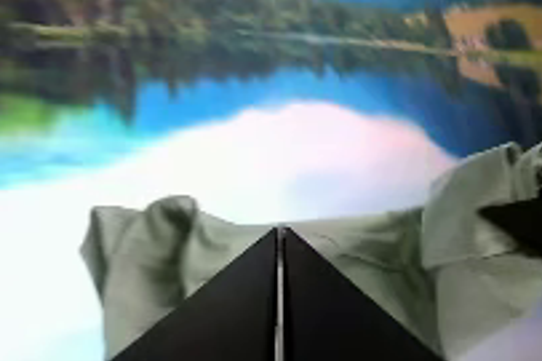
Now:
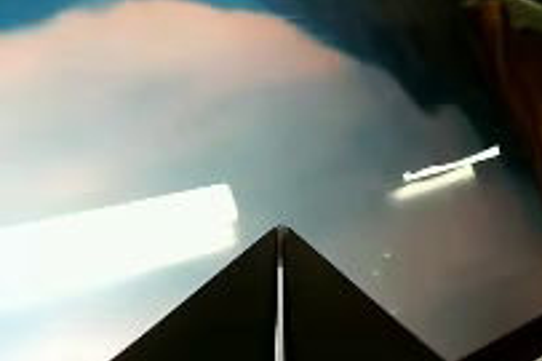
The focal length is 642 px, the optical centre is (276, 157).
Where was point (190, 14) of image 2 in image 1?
[338, 115]
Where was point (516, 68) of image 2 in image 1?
out of view
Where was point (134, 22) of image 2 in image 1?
[294, 119]
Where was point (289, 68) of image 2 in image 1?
[411, 169]
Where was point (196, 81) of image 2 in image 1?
[334, 173]
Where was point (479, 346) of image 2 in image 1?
out of view
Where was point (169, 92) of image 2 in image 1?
[312, 180]
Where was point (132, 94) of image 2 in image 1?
[284, 180]
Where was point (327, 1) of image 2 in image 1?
[451, 112]
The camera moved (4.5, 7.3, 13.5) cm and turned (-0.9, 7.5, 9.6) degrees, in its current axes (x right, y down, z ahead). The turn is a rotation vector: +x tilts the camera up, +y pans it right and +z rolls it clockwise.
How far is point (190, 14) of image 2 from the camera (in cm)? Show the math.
In image 1: (338, 115)
Lens distortion: small
Without the rotation = (338, 115) rotated by (0.9, -7.5, -9.6) degrees = (245, 102)
Disparity in y = 102 - 14 = 88 px
Pixels from centre = 102 - 157 = -55 px
Depth = (focal length · move down - pixels from centre · move ahead) / disparity = (642 · 7.3 - (-55) · 13.5) / 88 = (4686.6 - (-742.5)) / 88 = 5429.1 / 88 = 61.7 cm
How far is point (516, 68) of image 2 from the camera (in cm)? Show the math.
In image 1: out of view, so can't triangulate
Depth ≈ 74.3 cm
